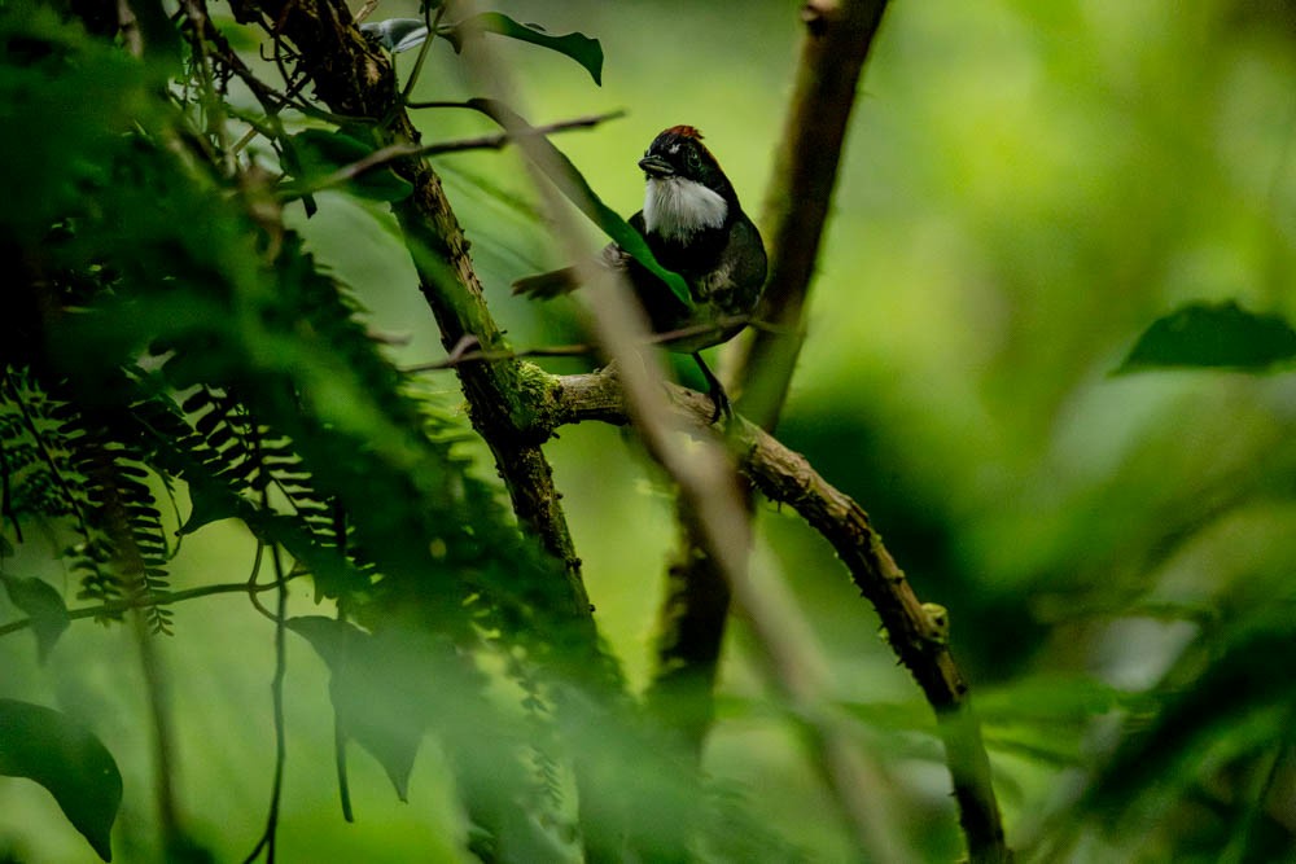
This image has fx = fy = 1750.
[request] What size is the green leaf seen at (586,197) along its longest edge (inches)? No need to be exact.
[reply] 5 inches
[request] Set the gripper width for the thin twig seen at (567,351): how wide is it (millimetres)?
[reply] 4 millimetres
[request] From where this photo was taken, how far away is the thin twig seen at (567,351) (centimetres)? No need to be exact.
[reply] 71 centimetres
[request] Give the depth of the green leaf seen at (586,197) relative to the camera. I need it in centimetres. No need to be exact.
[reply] 72 centimetres
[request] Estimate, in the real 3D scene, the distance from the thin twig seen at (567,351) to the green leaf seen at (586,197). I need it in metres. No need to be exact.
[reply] 0.07 metres
